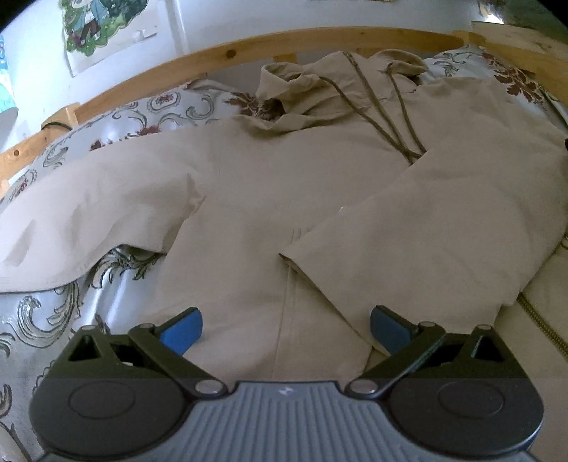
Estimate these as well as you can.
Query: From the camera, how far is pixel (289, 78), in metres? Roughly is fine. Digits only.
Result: 0.36
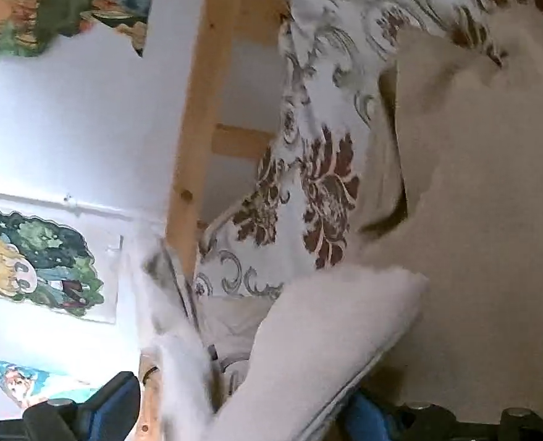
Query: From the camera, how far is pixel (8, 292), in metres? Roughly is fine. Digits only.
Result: 0.95
